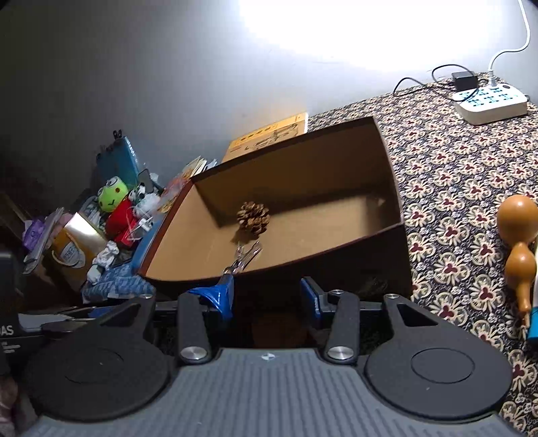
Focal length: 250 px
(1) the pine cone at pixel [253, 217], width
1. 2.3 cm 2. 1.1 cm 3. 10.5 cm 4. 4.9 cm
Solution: 4.
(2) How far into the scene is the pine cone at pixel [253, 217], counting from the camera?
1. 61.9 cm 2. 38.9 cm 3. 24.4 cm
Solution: 2.
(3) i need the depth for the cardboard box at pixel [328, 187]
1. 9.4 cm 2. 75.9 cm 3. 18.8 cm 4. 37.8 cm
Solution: 4.
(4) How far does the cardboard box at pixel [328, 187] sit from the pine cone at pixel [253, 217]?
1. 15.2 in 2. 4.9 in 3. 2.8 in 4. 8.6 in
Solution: 2.
